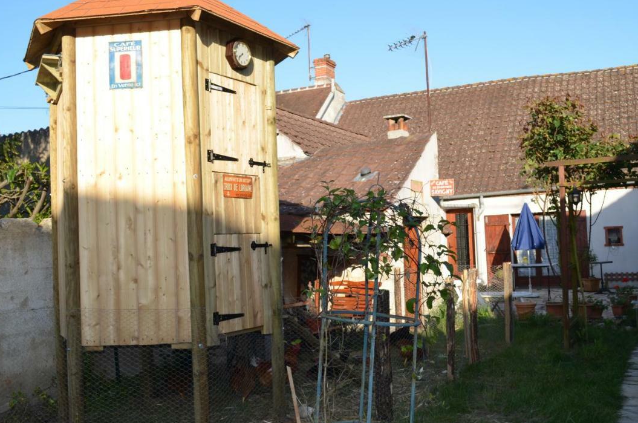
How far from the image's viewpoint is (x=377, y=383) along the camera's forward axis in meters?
6.82

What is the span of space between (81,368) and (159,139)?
2.35m

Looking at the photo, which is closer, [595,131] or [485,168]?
[595,131]

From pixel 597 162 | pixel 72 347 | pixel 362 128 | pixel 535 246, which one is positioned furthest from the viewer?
pixel 362 128

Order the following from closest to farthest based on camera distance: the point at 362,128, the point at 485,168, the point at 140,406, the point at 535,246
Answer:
the point at 140,406, the point at 535,246, the point at 485,168, the point at 362,128

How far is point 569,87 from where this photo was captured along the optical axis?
21683 mm

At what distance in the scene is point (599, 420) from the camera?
20.0 feet

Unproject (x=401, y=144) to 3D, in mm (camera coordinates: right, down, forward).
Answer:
(1895, -1520, 14439)

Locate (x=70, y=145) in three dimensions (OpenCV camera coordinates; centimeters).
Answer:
(-246, -65, 639)

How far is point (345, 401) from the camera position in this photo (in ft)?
24.3

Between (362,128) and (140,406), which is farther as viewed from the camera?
(362,128)

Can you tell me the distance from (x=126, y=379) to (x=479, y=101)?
17.9 meters

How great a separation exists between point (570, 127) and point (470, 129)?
1157cm

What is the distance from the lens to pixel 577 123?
10187mm

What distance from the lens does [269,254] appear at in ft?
23.5

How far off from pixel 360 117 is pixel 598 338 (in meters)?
16.5

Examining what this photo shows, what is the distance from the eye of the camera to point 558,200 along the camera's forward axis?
11401mm

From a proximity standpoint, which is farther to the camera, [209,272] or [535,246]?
[535,246]

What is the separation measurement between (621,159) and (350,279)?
16.1ft

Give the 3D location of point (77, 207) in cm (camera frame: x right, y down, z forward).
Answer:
(-239, -4, 640)

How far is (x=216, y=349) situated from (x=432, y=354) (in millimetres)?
3377

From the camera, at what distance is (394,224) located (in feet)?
16.0

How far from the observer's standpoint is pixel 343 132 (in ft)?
61.7
